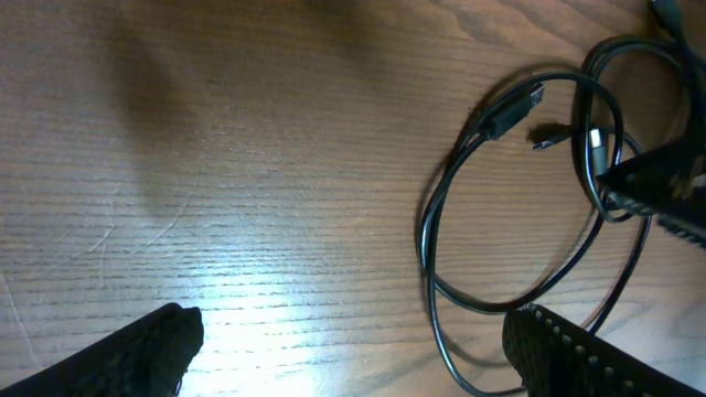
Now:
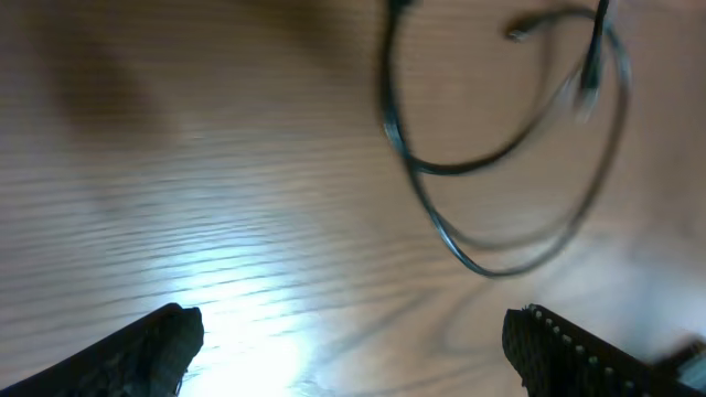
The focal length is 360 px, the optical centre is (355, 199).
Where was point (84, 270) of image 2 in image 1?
[157, 278]
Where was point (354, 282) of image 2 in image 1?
[394, 321]
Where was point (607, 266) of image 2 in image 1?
[649, 337]
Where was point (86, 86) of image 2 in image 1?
[190, 114]
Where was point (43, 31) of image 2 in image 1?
[166, 66]
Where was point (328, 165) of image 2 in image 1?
[386, 206]
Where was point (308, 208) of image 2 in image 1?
[362, 244]
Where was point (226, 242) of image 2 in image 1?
[284, 267]
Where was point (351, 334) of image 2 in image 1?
[384, 372]
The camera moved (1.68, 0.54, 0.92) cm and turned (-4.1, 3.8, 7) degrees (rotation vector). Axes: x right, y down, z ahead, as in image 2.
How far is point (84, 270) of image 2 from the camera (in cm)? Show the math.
Same point in image 1: (157, 278)
Lens distortion: small
Without the rotation = (157, 278) rotated by (4.1, -3.8, -7) degrees = (138, 279)
Parallax in x = 138 − 84 = 54 px
Pixels from centre = 138 − 355 = -217 px
Depth = (focal length × move right − pixels from centre × move ahead) ÷ parallax = (360 × 1.68 − (-217) × 0.92) ÷ 54 = (604.8 − (-199.64)) ÷ 54 = 804.44 ÷ 54 = 14.9 cm
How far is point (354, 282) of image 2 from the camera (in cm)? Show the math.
Same point in image 1: (394, 321)
Lens distortion: small
Without the rotation = (394, 321) rotated by (4.1, -3.8, -7) degrees = (382, 288)
Parallax in x = 382 − 354 = 28 px
Pixels from centre = 382 − 355 = 27 px
Depth = (focal length × move right − pixels from centre × move ahead) ÷ parallax = (360 × 1.68 − 27 × 0.92) ÷ 28 = (604.8 − 24.84) ÷ 28 = 579.96 ÷ 28 = 20.7 cm
